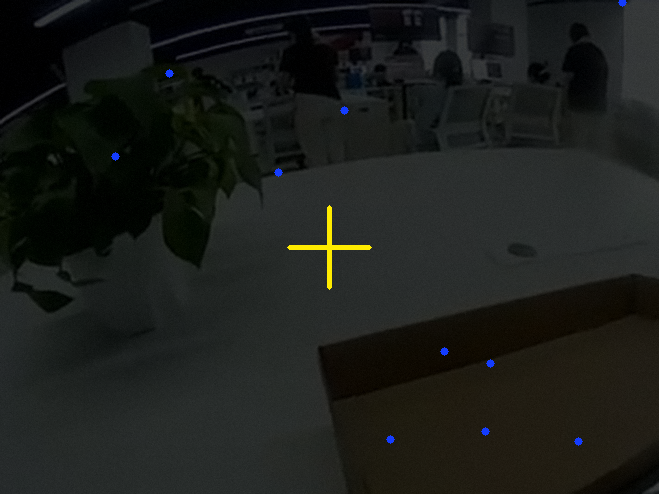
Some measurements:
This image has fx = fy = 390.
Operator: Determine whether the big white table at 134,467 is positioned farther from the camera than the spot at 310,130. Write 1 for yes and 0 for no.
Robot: 0
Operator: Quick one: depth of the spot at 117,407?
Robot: 31.4 centimeters
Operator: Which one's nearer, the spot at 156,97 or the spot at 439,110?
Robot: the spot at 156,97
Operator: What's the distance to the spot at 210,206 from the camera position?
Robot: 38.4 centimeters
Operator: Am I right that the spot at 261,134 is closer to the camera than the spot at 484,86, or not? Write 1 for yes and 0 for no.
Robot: 0
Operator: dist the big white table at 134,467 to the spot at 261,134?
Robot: 303.7 centimeters
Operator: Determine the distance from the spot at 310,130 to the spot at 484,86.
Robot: 121.9 centimeters
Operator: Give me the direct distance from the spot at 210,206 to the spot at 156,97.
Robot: 12.6 centimeters
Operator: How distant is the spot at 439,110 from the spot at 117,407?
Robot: 247.3 centimeters
